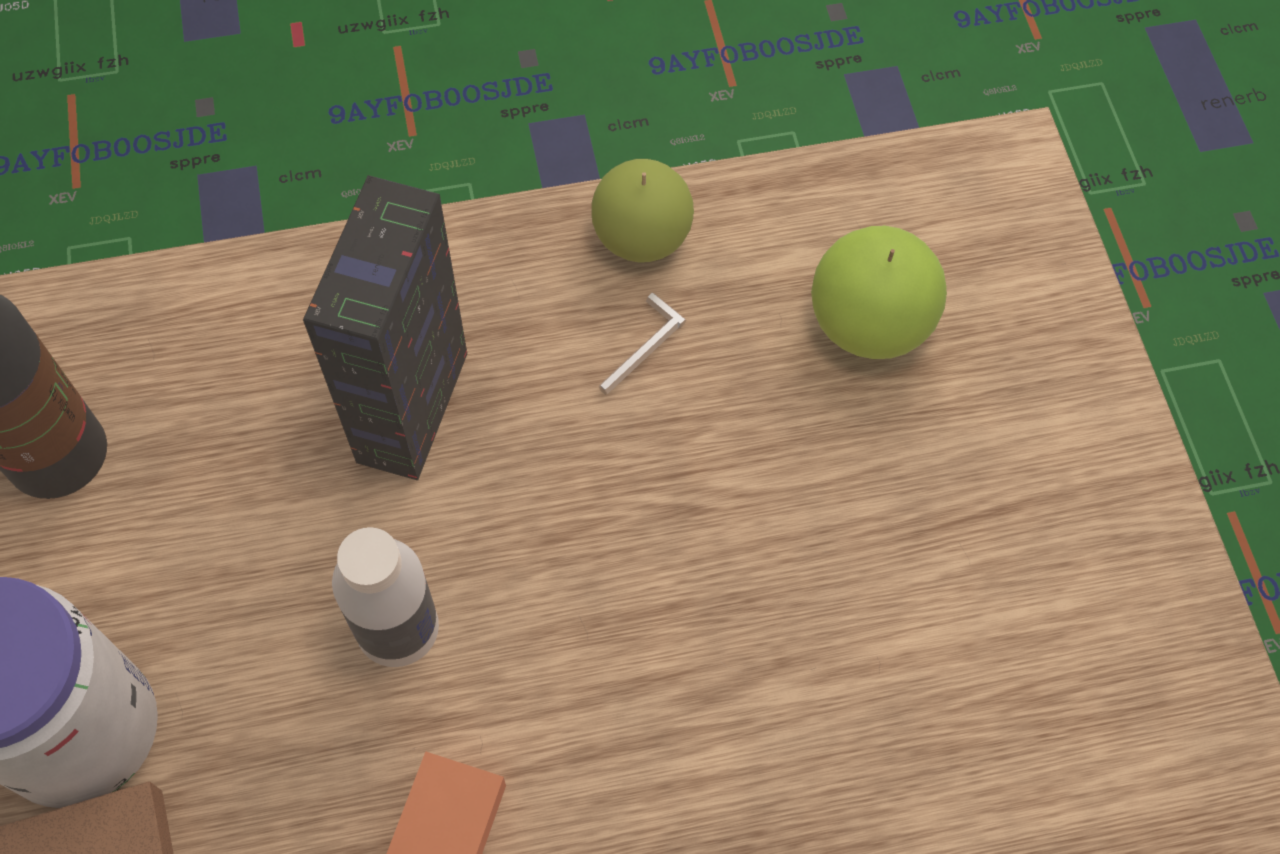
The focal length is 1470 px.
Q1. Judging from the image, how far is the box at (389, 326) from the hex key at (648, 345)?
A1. 22.0 centimetres.

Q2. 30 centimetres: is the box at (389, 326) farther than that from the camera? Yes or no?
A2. Yes.

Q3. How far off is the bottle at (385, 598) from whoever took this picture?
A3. 73.7 centimetres.

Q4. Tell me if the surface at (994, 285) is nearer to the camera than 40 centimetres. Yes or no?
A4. No.

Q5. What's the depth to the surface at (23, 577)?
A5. 83.6 centimetres.

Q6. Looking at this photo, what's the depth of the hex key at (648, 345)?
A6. 90.2 centimetres.

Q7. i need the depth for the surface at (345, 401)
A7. 79.0 centimetres.

